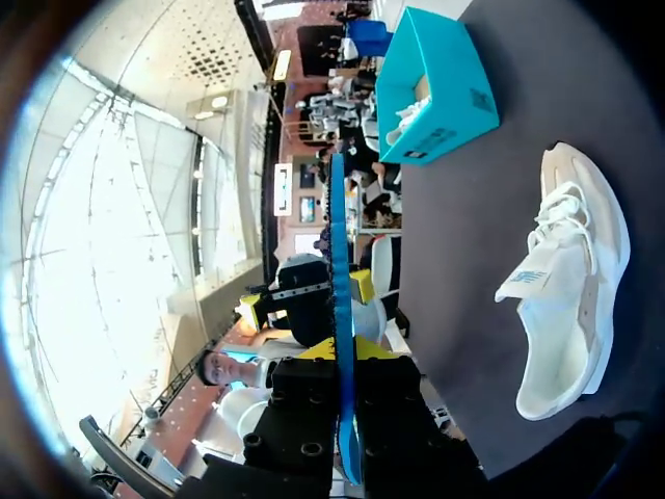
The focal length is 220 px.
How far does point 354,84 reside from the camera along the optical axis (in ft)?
11.66

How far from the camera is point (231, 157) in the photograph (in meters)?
5.25

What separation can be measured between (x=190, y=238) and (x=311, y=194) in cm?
376.1

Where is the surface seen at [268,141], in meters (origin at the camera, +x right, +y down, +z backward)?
(-2.583, -3.761, -6.209)

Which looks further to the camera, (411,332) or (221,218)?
(221,218)

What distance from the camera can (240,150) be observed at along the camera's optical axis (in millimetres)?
5465

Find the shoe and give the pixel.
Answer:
[568, 300]

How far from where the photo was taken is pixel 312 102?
3.44 m

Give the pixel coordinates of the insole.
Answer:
(336, 251)

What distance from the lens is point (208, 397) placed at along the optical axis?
2.31 metres

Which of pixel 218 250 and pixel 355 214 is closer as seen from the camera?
pixel 355 214

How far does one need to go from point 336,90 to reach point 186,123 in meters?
4.28

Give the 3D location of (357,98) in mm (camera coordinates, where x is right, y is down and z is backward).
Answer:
(228, -3225, -3641)

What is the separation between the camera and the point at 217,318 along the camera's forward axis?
515.8cm

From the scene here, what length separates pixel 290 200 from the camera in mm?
6587

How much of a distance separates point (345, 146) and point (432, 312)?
5.624 ft

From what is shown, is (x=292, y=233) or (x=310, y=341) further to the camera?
(x=292, y=233)

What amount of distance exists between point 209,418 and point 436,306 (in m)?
3.36

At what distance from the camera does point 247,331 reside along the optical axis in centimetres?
452.8
